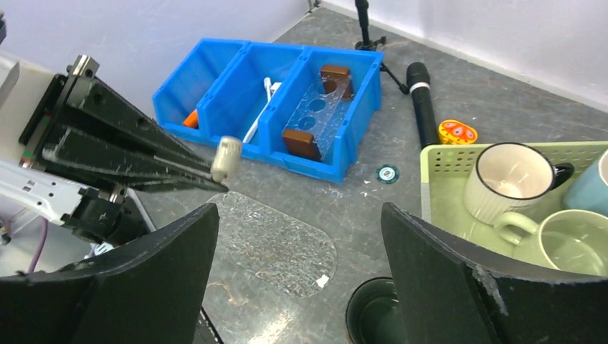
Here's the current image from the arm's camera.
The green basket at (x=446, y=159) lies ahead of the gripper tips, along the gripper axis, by 23.5 cm.
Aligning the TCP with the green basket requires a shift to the right.
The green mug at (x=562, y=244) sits 44.7 cm from the gripper's fingertips.
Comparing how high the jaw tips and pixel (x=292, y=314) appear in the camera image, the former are higher.
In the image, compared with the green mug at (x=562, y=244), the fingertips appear higher.
